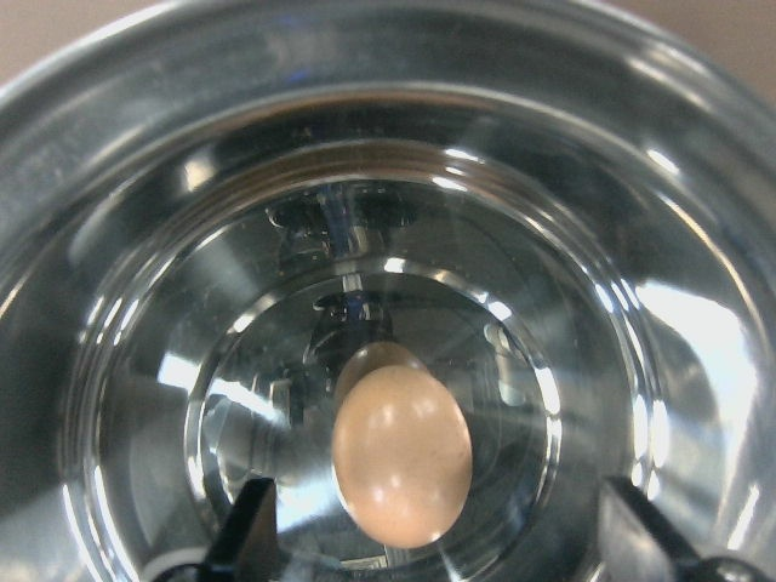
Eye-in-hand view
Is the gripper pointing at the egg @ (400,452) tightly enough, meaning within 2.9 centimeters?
yes
